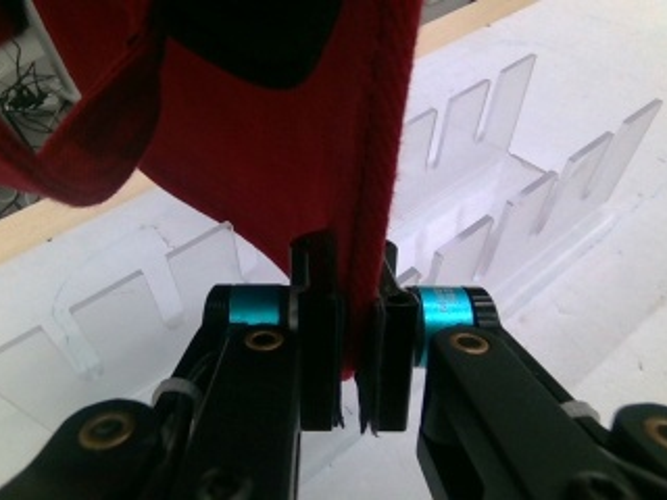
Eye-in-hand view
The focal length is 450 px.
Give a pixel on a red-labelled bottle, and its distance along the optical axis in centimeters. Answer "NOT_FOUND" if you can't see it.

NOT_FOUND

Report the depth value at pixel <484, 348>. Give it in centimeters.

7.4 cm

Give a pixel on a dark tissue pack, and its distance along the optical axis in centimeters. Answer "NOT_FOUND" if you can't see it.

NOT_FOUND

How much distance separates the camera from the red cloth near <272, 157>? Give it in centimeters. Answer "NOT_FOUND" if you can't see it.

10.7 cm

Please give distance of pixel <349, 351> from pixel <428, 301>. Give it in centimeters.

1.9 cm

